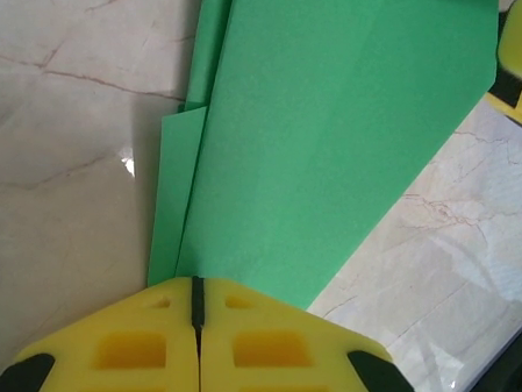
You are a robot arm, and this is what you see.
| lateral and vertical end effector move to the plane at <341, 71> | Right 0.03 meters and up 0.04 meters. |
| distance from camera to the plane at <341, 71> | 0.10 meters. |
